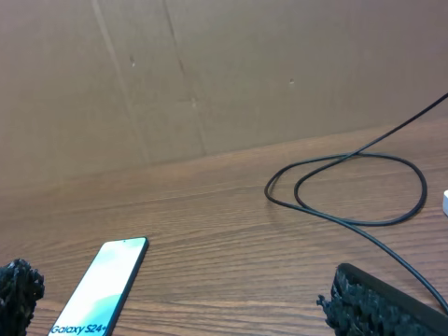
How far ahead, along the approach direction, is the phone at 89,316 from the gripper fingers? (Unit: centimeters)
16.0 cm.

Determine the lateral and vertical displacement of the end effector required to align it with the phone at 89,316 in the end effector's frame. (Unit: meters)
Left by 0.109 m, down by 0.217 m.

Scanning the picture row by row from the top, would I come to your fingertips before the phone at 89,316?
Yes.

